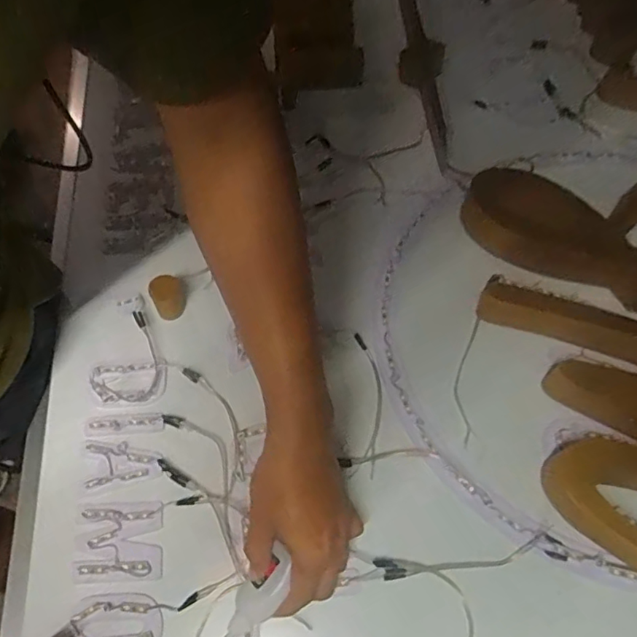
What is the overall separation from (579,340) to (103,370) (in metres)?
0.488

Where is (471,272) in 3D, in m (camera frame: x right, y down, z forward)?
(0.164, -0.048, 0.627)

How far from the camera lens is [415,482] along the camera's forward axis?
1.678 feet

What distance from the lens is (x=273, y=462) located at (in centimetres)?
39.6

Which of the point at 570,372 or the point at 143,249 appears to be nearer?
the point at 570,372

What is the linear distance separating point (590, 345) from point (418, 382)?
174mm

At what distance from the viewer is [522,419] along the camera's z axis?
1.827 ft

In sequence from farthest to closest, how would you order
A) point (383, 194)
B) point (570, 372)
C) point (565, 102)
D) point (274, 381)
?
1. point (565, 102)
2. point (383, 194)
3. point (570, 372)
4. point (274, 381)

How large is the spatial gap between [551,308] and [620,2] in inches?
20.89

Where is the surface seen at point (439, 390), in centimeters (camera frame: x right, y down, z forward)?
(11.8, 7.4, 56.2)

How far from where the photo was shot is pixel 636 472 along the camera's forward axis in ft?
1.654

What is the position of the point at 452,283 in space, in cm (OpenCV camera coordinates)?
(14.3, -3.6, 62.6)

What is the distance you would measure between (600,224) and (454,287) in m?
0.163

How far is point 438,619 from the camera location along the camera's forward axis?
0.461 meters

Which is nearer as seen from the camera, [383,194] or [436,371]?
[436,371]

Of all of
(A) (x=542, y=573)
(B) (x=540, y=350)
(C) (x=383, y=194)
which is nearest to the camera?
(A) (x=542, y=573)

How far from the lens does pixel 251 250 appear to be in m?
0.395

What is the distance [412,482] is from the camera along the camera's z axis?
1.676ft

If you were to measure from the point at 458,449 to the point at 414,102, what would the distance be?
462 millimetres

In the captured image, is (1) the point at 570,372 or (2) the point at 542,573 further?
(1) the point at 570,372

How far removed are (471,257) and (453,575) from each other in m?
0.334

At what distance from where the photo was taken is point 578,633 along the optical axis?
46.9 cm

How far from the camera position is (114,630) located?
43.4cm
